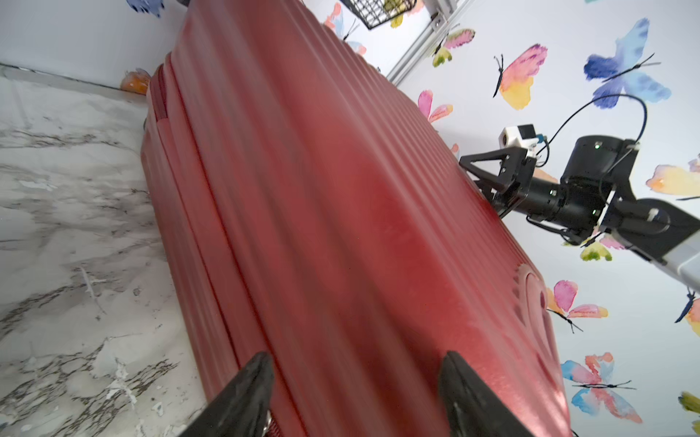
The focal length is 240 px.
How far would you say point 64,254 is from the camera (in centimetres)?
21.7

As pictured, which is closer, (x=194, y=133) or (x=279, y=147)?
(x=279, y=147)

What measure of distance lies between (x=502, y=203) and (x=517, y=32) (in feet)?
1.476

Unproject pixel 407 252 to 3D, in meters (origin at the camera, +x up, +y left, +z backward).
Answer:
(-0.013, -0.024, -0.108)

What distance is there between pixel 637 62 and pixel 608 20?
0.322 ft

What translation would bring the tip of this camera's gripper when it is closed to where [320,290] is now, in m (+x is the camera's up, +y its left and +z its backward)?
(0.020, 0.016, -0.024)

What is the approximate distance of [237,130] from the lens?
6.05 inches

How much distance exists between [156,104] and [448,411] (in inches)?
12.06

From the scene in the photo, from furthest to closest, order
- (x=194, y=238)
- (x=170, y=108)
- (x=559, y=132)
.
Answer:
(x=559, y=132) → (x=170, y=108) → (x=194, y=238)

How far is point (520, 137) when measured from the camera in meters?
0.401

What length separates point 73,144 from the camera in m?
0.267

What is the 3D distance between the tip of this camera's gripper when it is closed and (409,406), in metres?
0.028

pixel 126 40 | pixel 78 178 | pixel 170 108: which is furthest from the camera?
pixel 126 40

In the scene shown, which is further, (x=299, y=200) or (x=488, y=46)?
(x=488, y=46)

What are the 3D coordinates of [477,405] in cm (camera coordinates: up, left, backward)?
(-4.5, -3.3, -6.5)

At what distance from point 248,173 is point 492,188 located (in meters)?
0.349

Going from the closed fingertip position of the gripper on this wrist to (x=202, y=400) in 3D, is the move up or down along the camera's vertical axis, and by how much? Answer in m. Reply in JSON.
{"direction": "down", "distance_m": 0.104}

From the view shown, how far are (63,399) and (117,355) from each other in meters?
0.035

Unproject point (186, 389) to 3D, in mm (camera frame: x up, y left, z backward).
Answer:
(-143, 152, -223)

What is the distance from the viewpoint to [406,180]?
5.59 inches

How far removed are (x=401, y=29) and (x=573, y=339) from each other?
0.815m

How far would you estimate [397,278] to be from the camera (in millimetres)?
104

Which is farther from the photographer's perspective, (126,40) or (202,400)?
(126,40)

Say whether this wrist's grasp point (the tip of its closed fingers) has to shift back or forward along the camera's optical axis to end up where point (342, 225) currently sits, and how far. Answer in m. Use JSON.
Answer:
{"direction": "forward", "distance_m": 0.019}

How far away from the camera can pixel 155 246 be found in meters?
0.267

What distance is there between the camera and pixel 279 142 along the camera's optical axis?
0.440 ft

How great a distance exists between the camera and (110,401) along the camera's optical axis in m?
0.191
